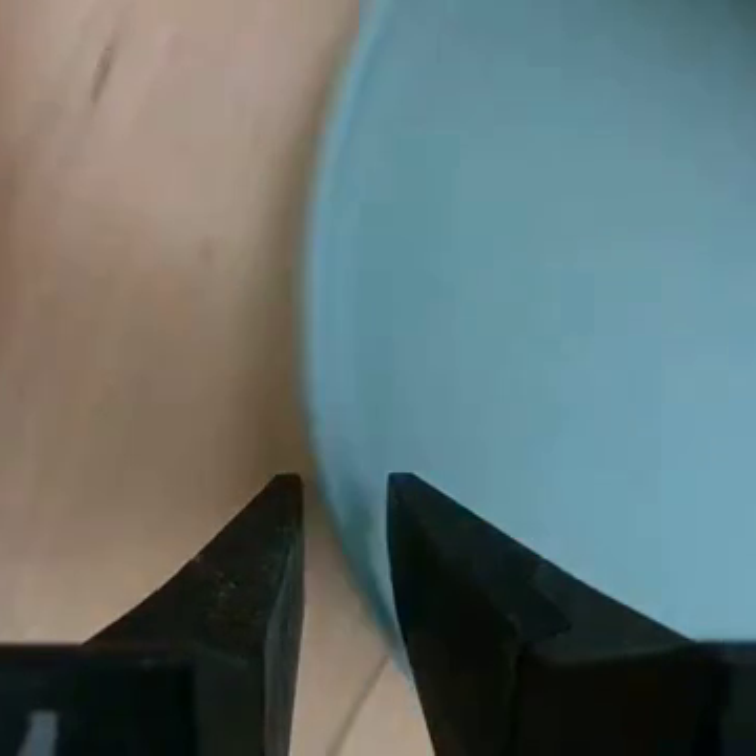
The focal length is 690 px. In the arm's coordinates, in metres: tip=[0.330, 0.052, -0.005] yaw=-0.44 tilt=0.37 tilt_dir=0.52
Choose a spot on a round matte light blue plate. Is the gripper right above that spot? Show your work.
Round matte light blue plate: pixel (628, 295)
Spot straight below the gripper: (354, 497)
Offset right in the picture ≈ 0.048 m
Offset up in the picture ≈ 0.032 m
Picture right, in the arm's axes = (cos(yaw), sin(yaw)) = (cos(-0.44), sin(-0.44)) = (0.905, -0.426)
Picture up, in the arm's axes = (-sin(yaw), cos(yaw)) = (0.426, 0.905)
Move = offset right * picture right + offset up * picture up = 0.048 * (0.905, -0.426) + 0.032 * (0.426, 0.905) = (0.057, 0.009) m
Target = tip + move = (0.330, 0.052) + (0.057, 0.009) = (0.387, 0.061) m
Length of the move = sqrt(0.057^2 + 0.009^2) = 0.058 m
Lined up (within 0.02 m)? 0.058 >= 0.02, so no
